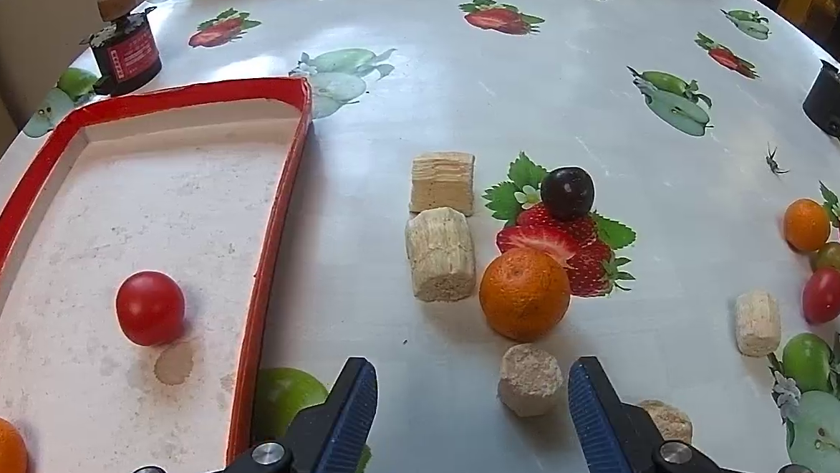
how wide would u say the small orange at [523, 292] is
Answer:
1.4 inches
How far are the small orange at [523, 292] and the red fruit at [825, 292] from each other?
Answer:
7.0 inches
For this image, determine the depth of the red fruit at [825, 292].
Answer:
7.3 inches
